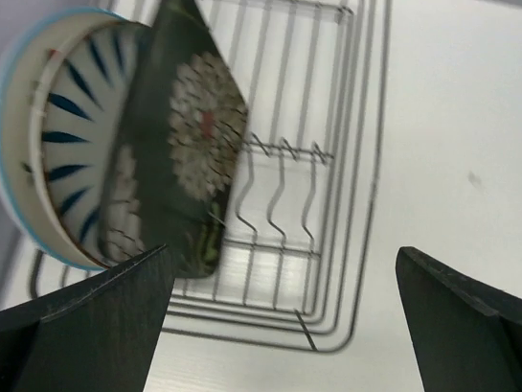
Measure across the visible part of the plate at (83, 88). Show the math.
Actual size ~ 14.2 cm
Opposite edges: (62, 234), (95, 29)
Apparent size = sqrt((95 - 62)**2 + (234 - 29)**2) = 208 px
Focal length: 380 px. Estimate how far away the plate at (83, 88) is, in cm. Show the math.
Distance from the camera = focal length * actual size / apparent size = 380 * 14.2 / 208 = 25.9 cm
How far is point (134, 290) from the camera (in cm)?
11.4
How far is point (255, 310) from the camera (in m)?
0.394
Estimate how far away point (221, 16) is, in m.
0.459
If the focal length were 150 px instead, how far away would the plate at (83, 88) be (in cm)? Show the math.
Distance from the camera = focal length * actual size / apparent size = 150 * 14.2 / 208 = 10.2 cm
